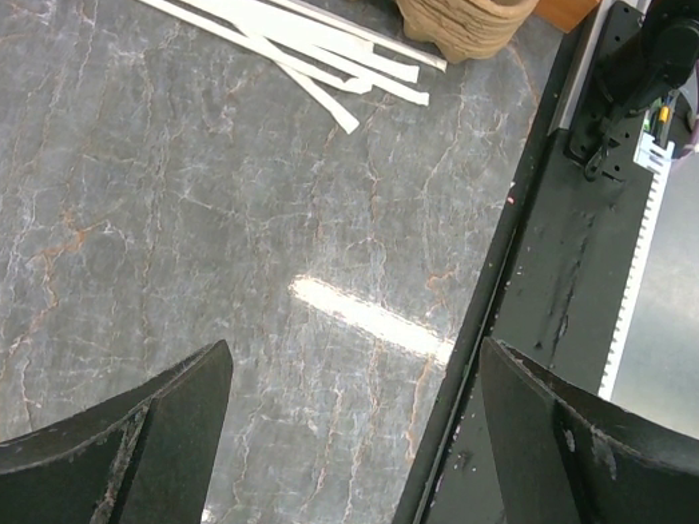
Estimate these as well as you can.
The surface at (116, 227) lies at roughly 0.388 metres from the camera.
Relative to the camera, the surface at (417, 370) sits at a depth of 0.419 metres.
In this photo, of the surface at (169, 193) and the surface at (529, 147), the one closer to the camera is the surface at (169, 193).
